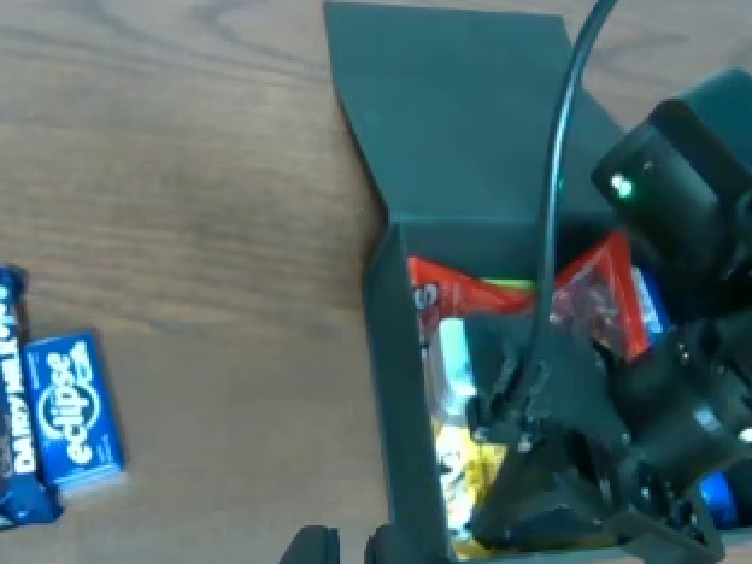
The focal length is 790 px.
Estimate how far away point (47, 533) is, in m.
0.40
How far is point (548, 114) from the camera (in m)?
0.56
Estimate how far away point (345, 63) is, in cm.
57.3
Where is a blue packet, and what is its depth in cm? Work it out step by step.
Position in the image: (71, 418)
Endpoints: (53, 339), (86, 482)
Size in the image = √((86 − 53)² + (482 − 339)²) = 147 px
Actual size ≈ 7.9 cm
Depth = focal length × actual size / size in the image = 790 × 7.9 / 147 = 42.5 cm
